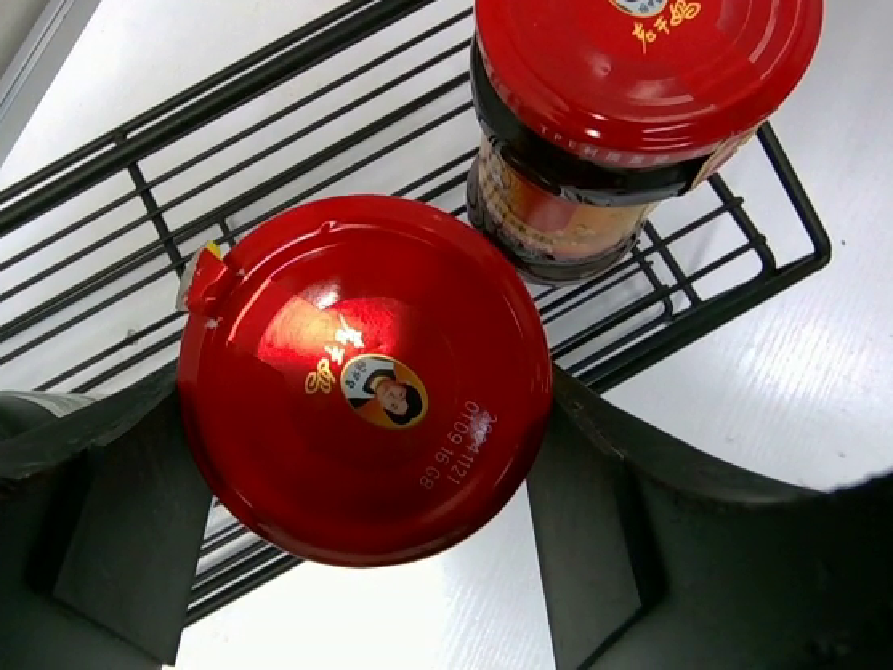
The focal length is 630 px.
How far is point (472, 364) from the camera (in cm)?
11.1
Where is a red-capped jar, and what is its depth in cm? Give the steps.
Location: (650, 28)
Edge pixels: (473, 91), (791, 91)
Span in pixels = 791 − 473 = 318 px
Actual span ≈ 6.3 cm
Depth = focal length × actual span ÷ span in pixels = 630 × 6.3 ÷ 318 = 12.5 cm
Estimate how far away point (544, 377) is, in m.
0.112
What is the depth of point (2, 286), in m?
0.415
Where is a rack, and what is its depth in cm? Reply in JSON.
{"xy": [40, 289], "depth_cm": 41.2}
